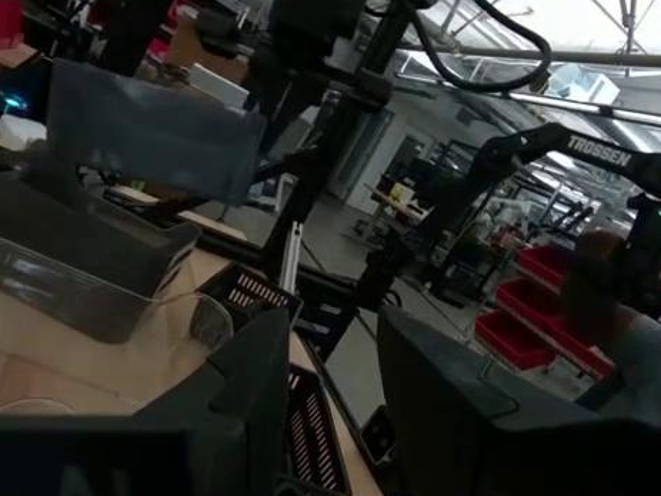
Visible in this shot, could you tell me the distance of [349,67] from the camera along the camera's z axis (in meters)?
0.419

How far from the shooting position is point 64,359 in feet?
1.217

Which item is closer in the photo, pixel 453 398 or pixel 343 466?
pixel 453 398

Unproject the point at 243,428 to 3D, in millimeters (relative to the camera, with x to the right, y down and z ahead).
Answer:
(-11, 22, 56)

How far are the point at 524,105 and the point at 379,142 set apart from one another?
58.52 inches

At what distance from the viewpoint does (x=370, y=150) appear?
15.814 ft

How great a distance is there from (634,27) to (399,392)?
4620 mm

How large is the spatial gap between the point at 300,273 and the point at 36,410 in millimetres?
537

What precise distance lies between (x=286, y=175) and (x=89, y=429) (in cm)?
80.6

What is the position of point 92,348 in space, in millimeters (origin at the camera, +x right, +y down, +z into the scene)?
(-217, 91, 402)

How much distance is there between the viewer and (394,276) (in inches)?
36.96

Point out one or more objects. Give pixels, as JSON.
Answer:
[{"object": "smoky grey basket", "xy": [150, 123]}]

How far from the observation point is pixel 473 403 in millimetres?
65

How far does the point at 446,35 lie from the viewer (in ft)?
16.161

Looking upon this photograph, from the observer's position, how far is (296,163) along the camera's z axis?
2.414 feet

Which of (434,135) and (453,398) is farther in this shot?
(434,135)

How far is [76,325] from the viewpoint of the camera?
1.368 feet

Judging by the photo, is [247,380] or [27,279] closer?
[247,380]
